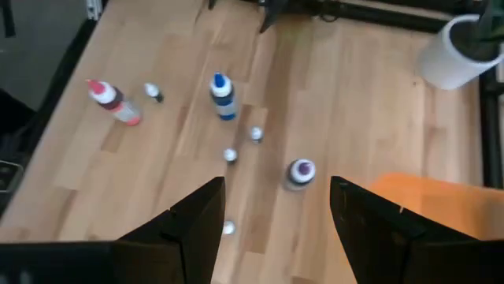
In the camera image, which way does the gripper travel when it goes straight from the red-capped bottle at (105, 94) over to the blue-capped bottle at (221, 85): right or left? Right
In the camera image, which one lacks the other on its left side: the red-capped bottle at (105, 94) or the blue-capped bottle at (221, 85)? The red-capped bottle
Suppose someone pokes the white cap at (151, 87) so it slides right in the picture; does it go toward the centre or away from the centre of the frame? Toward the centre
